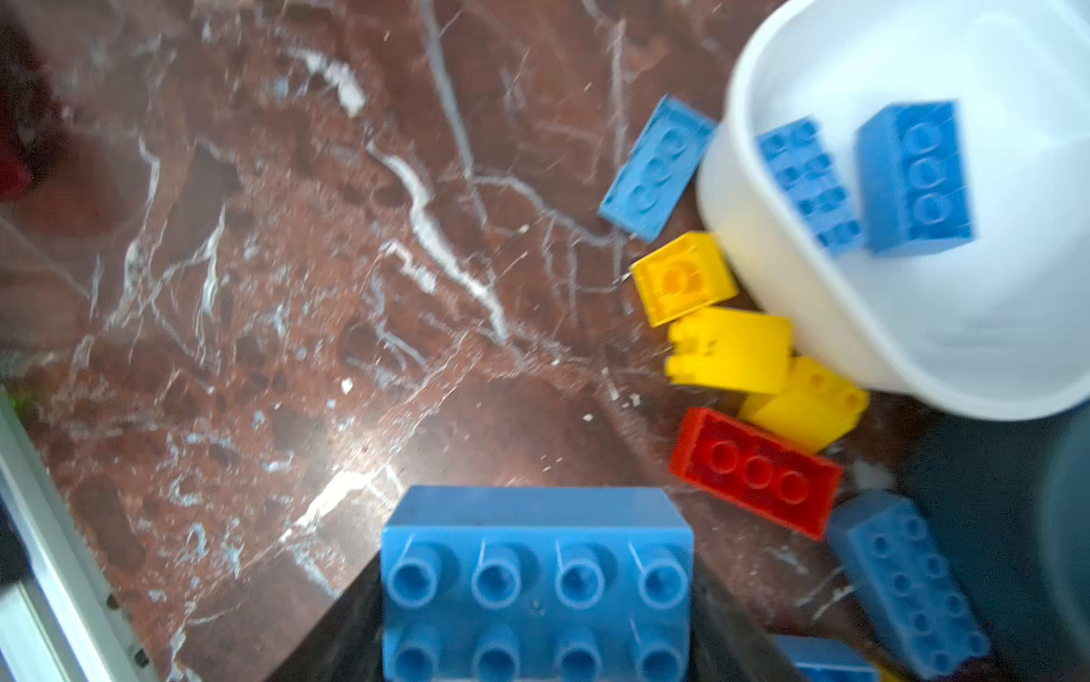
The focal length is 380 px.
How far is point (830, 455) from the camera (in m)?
0.192
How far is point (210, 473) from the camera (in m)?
0.196
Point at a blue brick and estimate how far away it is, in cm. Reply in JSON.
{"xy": [536, 531], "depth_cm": 7.5}
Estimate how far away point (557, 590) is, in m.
0.071
